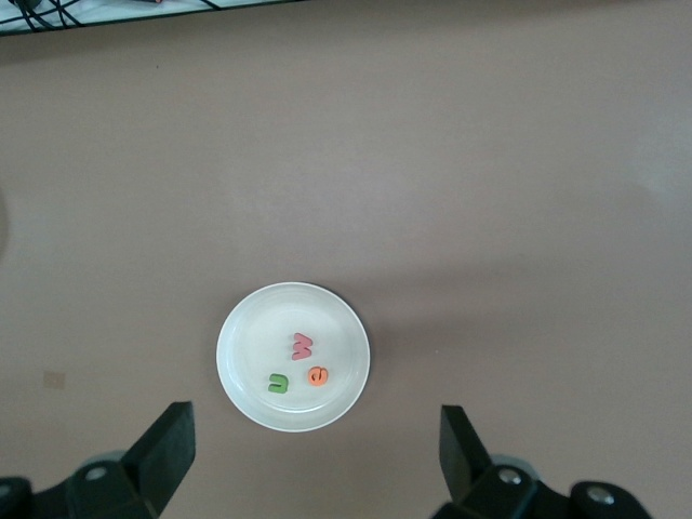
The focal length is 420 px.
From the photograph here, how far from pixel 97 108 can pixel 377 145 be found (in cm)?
37.0

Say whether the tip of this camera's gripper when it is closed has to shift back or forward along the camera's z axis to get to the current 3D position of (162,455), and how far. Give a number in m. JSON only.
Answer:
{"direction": "back", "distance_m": 0.040}

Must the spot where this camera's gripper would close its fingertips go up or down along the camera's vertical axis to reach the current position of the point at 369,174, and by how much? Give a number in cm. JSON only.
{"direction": "up", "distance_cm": 17.2}

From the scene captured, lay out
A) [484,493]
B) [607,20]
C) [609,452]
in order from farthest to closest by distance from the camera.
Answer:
[609,452], [607,20], [484,493]

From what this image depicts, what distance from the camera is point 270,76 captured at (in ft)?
1.758

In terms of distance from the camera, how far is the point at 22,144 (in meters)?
0.549

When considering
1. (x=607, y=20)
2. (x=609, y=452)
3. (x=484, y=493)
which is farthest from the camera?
(x=609, y=452)

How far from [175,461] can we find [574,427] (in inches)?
22.94

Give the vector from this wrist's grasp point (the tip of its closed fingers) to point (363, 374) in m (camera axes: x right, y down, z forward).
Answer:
(0.030, 0.087, 0.377)

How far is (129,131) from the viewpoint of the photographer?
1.788ft

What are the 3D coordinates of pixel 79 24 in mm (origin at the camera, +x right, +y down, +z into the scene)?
(-348, -306, 536)

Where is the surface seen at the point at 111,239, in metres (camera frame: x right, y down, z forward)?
(-0.317, -0.029, 0.556)

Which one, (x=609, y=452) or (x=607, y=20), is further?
(x=609, y=452)

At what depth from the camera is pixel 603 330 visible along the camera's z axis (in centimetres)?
55.1

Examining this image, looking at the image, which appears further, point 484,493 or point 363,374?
point 363,374

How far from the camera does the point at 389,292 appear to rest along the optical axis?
1.815ft

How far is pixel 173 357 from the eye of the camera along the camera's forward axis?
56.7 centimetres

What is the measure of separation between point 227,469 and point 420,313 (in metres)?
0.345

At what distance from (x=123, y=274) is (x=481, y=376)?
1.641 ft

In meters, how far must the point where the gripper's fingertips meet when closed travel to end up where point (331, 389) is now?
0.409

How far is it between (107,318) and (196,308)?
0.407 ft

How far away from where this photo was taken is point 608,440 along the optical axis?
0.561 metres

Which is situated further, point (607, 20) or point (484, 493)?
point (607, 20)

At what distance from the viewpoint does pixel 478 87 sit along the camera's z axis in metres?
0.531

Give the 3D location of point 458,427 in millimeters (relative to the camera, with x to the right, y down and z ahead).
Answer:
(34, 51, 128)

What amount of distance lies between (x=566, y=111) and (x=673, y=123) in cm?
13.7

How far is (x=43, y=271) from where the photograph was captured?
56.2 cm
